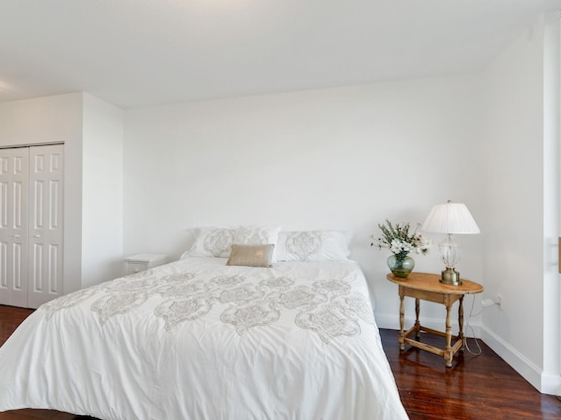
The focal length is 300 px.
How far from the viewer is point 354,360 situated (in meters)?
1.27

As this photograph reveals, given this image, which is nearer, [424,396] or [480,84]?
[424,396]

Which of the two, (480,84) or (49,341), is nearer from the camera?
(49,341)

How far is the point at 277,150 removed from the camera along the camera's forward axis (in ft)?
11.3

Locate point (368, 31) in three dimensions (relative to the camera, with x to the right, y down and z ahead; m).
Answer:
(0.66, -1.35, 2.28)

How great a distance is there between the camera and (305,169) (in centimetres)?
337

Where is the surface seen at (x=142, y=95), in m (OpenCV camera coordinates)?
(-1.63, -1.36, 3.49)

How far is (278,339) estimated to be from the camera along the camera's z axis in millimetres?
1359

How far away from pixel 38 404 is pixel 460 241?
344cm

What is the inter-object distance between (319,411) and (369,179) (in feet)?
7.92

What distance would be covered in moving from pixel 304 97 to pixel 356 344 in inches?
109

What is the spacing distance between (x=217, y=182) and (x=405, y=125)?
219 centimetres

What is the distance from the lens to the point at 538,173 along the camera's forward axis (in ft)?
7.08

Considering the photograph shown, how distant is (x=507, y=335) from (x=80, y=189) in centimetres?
442

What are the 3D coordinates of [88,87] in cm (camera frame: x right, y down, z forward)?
(-212, -135, 323)

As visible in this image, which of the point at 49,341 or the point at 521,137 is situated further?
the point at 521,137

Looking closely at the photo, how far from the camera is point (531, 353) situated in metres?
2.21

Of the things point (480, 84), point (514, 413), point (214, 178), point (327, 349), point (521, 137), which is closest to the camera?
point (327, 349)

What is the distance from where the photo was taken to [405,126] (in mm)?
3138

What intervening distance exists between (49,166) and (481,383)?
15.5 ft

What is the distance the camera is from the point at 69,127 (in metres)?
3.39

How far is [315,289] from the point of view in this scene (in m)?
2.03

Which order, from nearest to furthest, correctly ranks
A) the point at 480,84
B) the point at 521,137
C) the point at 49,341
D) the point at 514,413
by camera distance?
the point at 49,341 < the point at 514,413 < the point at 521,137 < the point at 480,84
